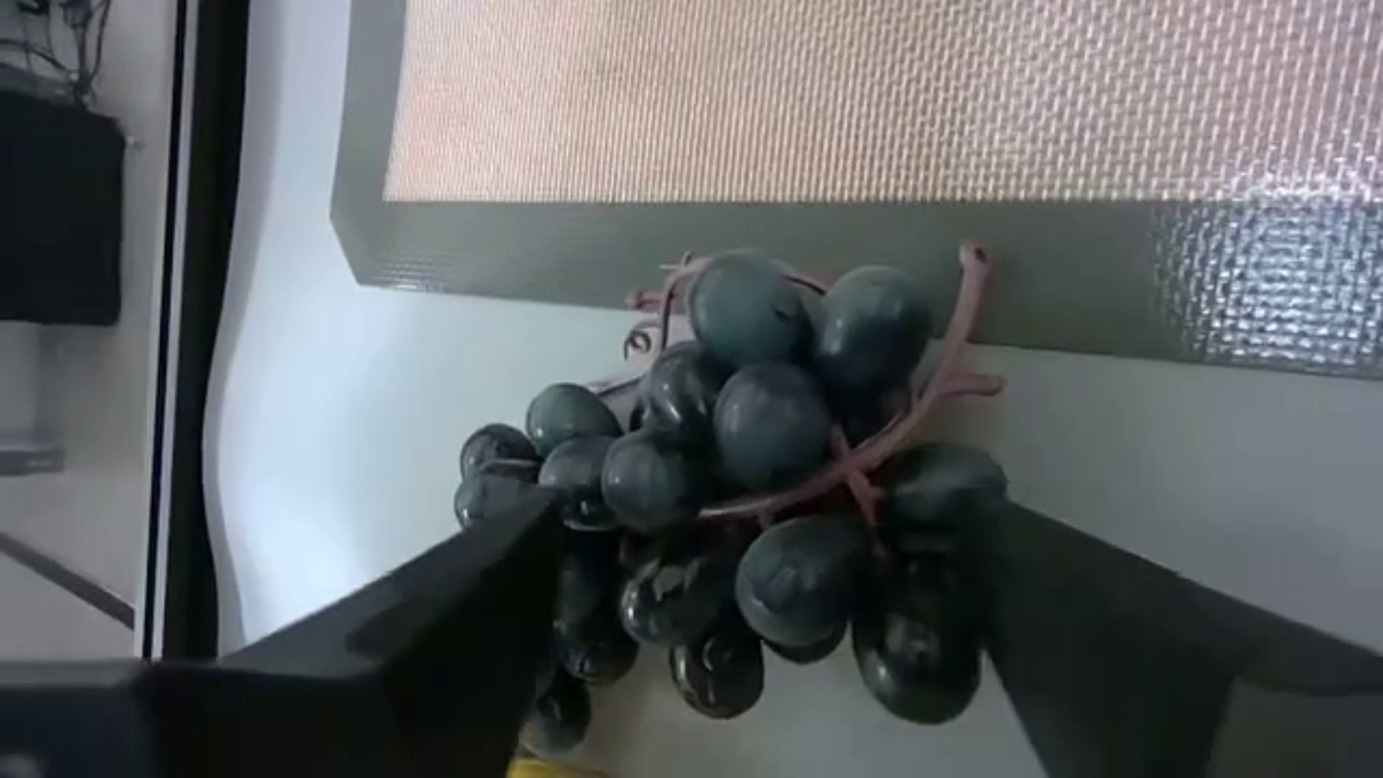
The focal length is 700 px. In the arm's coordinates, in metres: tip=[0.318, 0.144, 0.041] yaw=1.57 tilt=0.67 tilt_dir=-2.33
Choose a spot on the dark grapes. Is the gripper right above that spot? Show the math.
Dark grapes: at (744, 504)
Where the gripper would land: (762, 517)
Offset right in the image ≈ -0.002 m
Offset up in the image ≈ 0.002 m
Image right, in the arm's axes = (cos(yaw), sin(yaw)) = (cos(1.57), sin(1.57)) = (0.001, 1.000)
Image up, in the arm's axes = (-sin(yaw), cos(yaw)) = (-1.000, 0.001)
Move = offset right · image right + offset up · image up = -0.002 · (0.001, 1.000) + 0.002 · (-1.000, 0.001) = (-0.002, -0.002) m
New position = tip + move = (0.318, 0.144) + (-0.002, -0.002) = (0.316, 0.142) m
Length of the move = √((-0.002)² + (-0.002)²) = 0.003 m
Lined up (within 0.02 m)? 0.003 < 0.02, so yes
